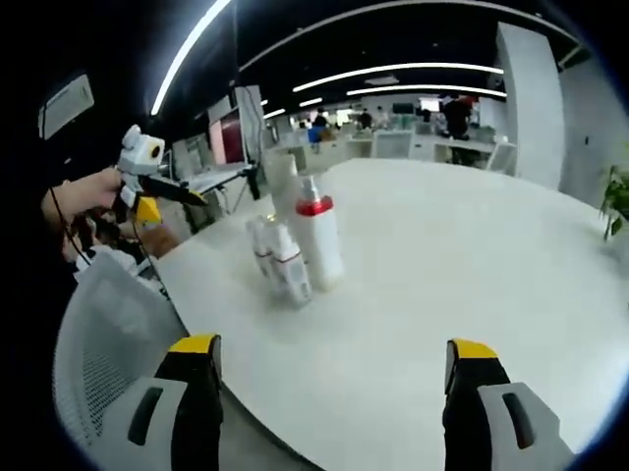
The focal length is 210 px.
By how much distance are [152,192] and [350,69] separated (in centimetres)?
519.3

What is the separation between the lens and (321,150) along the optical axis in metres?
2.77

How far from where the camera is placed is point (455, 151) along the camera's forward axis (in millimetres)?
2258

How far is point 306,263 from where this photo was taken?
0.883ft

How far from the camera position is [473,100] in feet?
10.22

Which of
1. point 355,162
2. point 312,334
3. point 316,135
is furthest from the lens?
point 316,135

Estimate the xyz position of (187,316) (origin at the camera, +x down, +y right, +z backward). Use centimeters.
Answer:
(12.2, -23.0, -27.0)

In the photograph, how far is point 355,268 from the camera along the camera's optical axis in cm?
32.0

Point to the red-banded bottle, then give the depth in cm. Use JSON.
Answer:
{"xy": [316, 243], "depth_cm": 24.5}

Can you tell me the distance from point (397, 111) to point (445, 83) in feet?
5.23

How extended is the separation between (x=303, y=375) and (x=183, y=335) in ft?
0.71

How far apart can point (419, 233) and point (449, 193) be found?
277 mm

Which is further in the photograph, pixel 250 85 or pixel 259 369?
pixel 250 85

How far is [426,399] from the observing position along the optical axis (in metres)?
0.14

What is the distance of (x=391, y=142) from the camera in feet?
5.53

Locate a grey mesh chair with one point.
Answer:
(103, 343)

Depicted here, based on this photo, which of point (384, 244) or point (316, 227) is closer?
point (316, 227)

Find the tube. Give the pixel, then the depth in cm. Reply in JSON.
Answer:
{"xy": [283, 182], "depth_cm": 24.5}

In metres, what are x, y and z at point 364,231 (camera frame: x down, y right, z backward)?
(-0.024, 0.077, -0.415)

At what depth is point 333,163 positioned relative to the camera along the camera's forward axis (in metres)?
2.75
